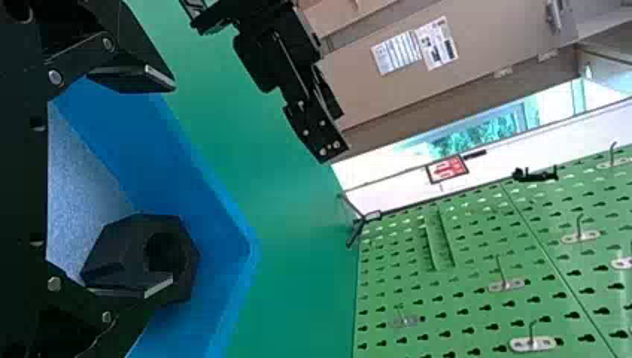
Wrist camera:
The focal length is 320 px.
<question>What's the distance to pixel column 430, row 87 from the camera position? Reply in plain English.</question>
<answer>Its depth is about 241.7 centimetres.</answer>
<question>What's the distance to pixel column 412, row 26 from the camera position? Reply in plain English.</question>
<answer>Its depth is about 226.4 centimetres.</answer>
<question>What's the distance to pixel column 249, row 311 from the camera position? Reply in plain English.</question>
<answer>Its depth is about 49.5 centimetres.</answer>
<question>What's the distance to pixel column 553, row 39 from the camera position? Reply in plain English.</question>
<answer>Its depth is about 215.4 centimetres.</answer>
